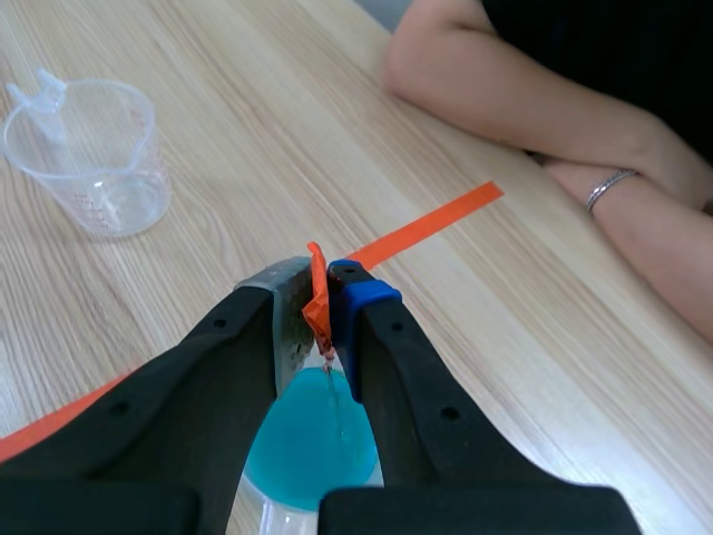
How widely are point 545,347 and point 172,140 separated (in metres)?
0.373

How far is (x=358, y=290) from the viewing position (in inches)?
4.16

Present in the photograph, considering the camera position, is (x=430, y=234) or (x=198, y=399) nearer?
(x=198, y=399)

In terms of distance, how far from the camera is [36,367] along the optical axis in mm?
285

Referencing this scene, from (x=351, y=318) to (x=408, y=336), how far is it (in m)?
0.019

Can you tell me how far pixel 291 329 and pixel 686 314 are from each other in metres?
0.385

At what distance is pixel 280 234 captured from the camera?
365 millimetres

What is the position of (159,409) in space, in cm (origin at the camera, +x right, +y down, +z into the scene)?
(-3.0, 2.1, 6.4)

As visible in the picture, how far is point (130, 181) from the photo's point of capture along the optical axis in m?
0.285

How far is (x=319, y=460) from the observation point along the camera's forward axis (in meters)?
0.263

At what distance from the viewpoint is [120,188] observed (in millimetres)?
287

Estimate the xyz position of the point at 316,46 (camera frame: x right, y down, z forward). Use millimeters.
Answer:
(-55, -256, 506)

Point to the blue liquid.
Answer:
[306,446]

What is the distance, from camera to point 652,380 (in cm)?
33.6

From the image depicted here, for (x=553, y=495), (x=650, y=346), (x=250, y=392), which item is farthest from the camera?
(x=650, y=346)

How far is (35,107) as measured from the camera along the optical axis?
0.975 feet

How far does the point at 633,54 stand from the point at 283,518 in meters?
0.473

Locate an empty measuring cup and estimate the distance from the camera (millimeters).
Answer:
[95,151], 347 millimeters

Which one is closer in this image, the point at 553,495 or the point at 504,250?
the point at 553,495
